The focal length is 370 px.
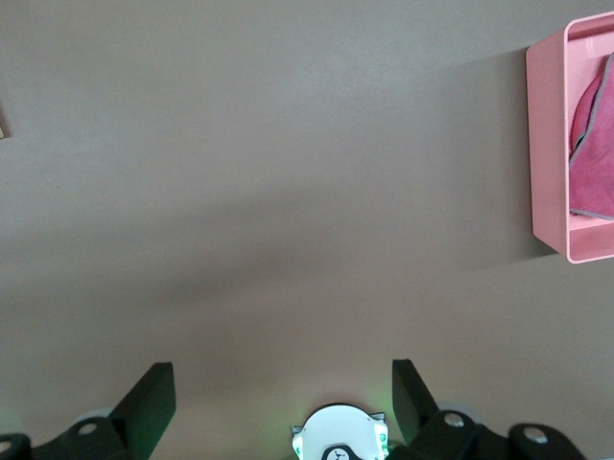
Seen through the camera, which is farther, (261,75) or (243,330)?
(243,330)

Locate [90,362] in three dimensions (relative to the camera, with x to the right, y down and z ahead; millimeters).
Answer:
(-410, 246, 689)

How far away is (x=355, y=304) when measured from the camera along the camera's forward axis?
654 mm

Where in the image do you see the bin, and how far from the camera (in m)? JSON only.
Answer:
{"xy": [547, 144], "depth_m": 0.527}

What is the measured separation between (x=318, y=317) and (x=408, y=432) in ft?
1.782

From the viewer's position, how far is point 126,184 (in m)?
0.598

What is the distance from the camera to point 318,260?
632 mm

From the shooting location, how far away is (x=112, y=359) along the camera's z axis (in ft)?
2.254

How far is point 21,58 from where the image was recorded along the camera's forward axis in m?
0.548

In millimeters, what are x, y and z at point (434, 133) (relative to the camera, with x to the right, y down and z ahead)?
(194, -153, 576)

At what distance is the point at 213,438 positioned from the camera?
0.735 m

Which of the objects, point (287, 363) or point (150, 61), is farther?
point (287, 363)

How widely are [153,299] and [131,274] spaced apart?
2.23 inches

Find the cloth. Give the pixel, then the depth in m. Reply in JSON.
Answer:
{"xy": [595, 154], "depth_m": 0.564}

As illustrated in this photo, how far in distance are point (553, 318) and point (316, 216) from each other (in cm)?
46.7

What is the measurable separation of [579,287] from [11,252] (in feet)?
3.239

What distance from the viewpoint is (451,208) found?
608 millimetres

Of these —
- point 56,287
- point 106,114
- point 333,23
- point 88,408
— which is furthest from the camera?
point 88,408

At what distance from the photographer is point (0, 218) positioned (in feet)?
2.012
